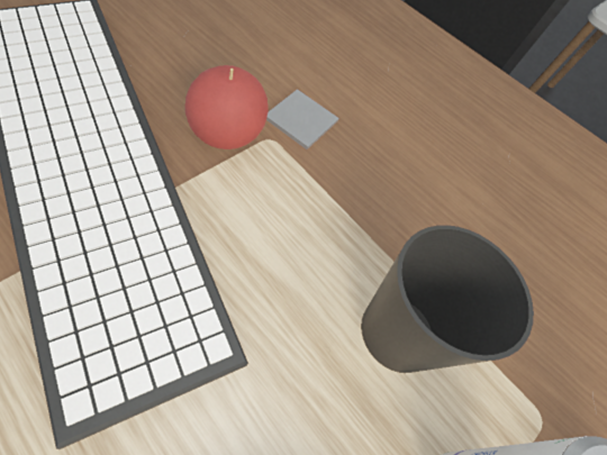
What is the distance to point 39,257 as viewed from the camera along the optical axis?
0.310 m

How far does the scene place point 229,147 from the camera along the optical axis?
39.5 cm

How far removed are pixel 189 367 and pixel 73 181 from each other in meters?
0.180

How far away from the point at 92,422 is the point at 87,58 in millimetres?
336

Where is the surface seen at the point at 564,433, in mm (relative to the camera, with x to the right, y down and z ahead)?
(200, 158, 368)

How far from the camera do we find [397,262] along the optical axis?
28.4 cm

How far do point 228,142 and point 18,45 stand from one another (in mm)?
239

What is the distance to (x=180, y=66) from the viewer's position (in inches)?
18.29

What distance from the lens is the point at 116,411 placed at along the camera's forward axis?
0.917ft

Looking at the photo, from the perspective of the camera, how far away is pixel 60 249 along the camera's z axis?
0.316m

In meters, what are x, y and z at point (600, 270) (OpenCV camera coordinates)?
(0.289, 0.040, 0.461)

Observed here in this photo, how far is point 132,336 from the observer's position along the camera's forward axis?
30.1 cm

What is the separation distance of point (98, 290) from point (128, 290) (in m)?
0.021

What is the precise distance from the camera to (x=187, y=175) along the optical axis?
39.8 centimetres

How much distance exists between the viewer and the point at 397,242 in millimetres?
419

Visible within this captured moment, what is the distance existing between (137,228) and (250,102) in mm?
143

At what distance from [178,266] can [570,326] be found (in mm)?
348

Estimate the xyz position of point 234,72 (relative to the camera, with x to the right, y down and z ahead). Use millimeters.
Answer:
(-61, -137, 376)
